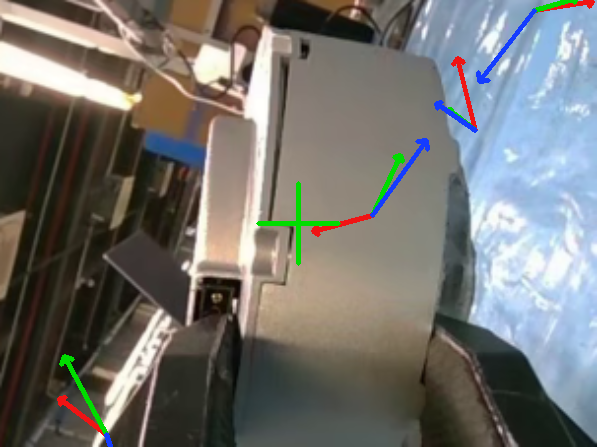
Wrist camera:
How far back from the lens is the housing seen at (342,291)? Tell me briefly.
88 millimeters or so.
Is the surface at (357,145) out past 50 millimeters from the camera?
yes
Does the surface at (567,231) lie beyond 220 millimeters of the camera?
yes
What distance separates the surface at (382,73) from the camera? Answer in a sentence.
It's roughly 103 millimeters from the lens.
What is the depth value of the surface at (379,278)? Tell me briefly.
89 millimeters.
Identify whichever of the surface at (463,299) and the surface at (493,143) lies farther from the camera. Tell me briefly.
Looks like the surface at (493,143).
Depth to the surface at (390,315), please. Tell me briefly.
About 89 millimeters from the camera.
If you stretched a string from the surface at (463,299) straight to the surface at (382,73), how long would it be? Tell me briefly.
Approximately 37 millimeters.
